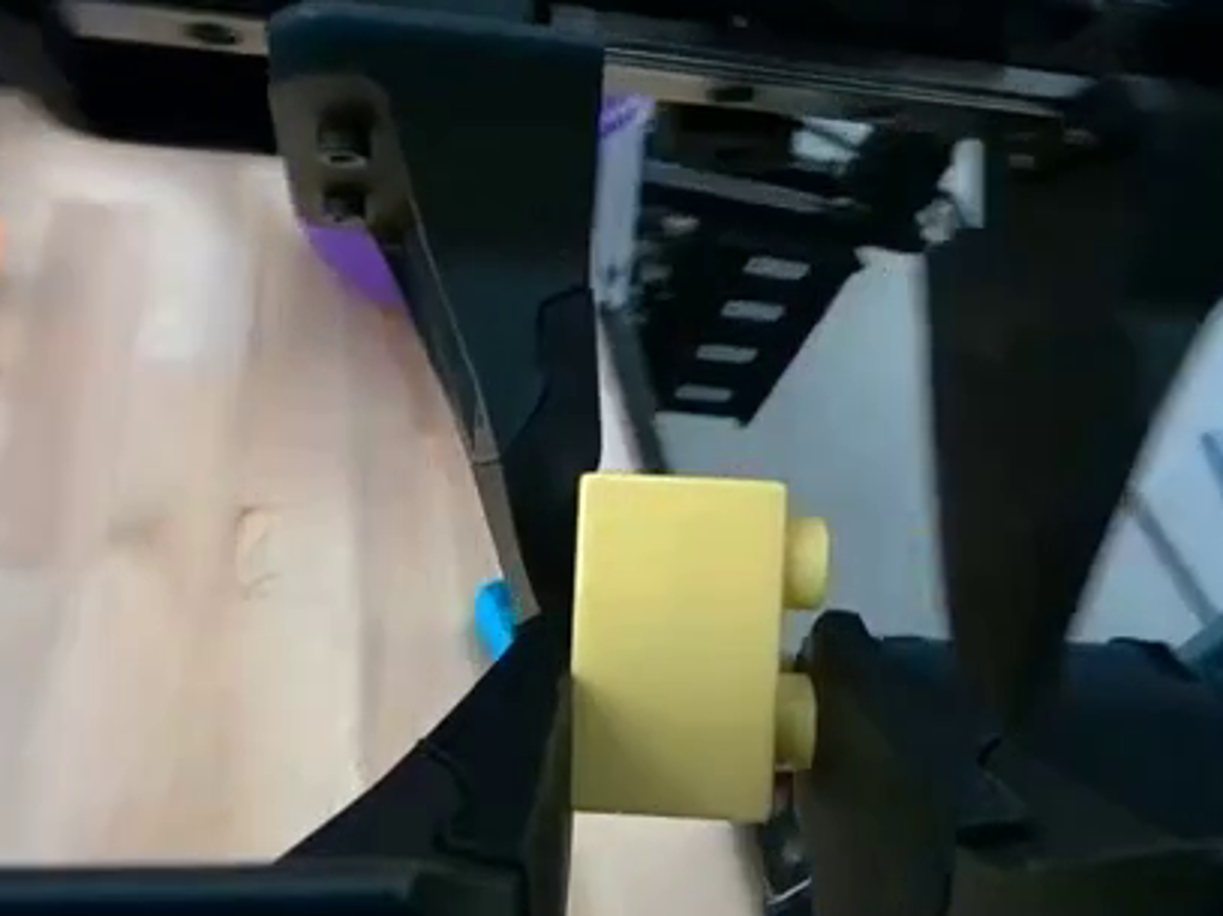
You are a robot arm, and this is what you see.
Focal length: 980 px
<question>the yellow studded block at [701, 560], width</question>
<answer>19 millimetres</answer>
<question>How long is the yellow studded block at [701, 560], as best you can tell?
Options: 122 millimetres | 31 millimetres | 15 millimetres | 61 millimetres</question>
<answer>31 millimetres</answer>
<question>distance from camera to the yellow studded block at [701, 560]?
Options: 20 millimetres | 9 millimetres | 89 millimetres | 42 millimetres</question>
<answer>89 millimetres</answer>
